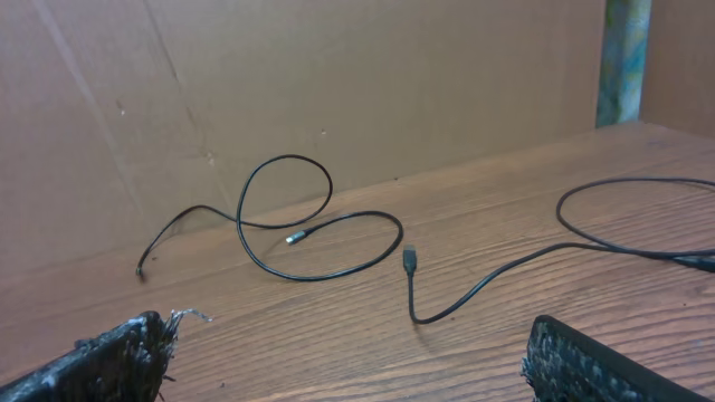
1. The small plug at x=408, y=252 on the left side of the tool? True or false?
False.
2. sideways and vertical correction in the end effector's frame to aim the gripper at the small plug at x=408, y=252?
0.062 m right, then 0.163 m down.
